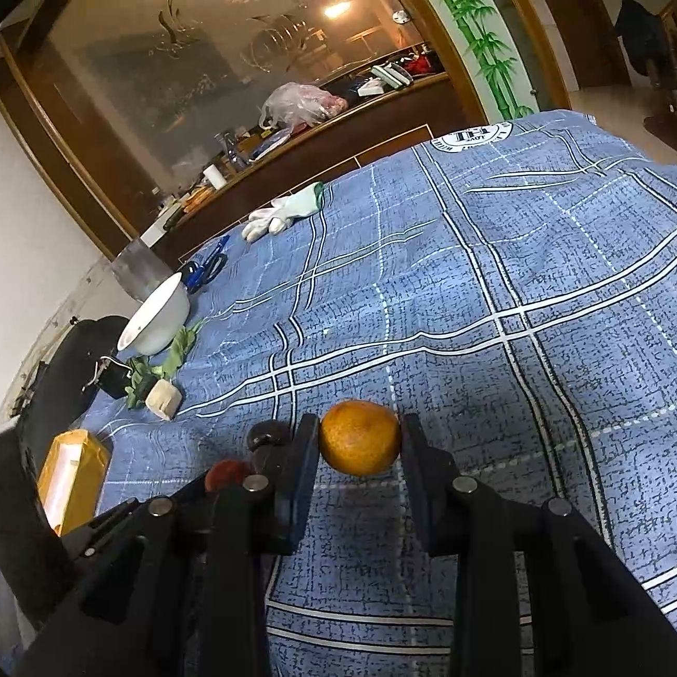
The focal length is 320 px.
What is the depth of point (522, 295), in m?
0.167
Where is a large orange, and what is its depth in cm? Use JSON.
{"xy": [360, 433], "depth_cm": 10.7}
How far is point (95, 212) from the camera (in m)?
0.989
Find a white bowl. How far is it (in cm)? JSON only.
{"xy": [154, 325], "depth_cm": 36.3}
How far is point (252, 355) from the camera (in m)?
0.254
